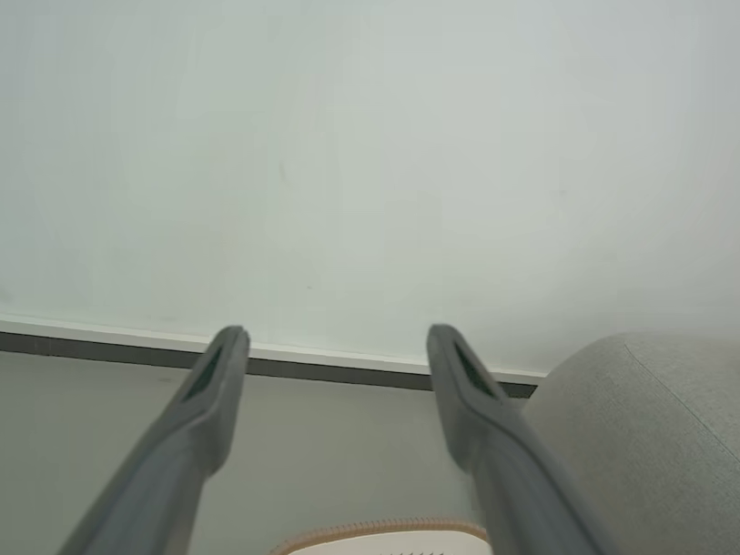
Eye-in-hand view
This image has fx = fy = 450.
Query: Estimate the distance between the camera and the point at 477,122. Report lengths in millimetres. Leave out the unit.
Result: 646
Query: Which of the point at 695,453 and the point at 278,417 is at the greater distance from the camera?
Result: point at 278,417
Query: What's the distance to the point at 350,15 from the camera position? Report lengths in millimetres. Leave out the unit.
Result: 541
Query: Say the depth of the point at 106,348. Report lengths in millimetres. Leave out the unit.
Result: 690
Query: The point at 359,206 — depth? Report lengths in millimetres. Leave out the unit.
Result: 669
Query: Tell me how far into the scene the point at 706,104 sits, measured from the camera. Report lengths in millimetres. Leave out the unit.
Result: 708
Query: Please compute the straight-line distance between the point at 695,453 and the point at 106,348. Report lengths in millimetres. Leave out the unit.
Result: 806
